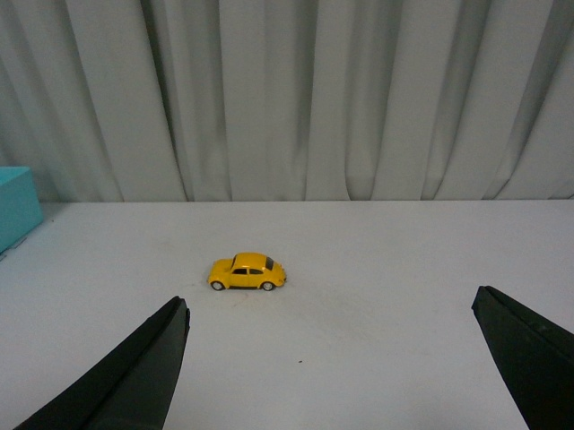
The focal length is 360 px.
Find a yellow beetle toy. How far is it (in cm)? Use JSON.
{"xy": [247, 274], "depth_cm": 45.8}
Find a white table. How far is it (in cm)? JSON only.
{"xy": [377, 359], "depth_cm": 39.0}
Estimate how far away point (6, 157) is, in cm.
63.3
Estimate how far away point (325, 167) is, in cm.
63.0
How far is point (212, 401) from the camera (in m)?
0.35
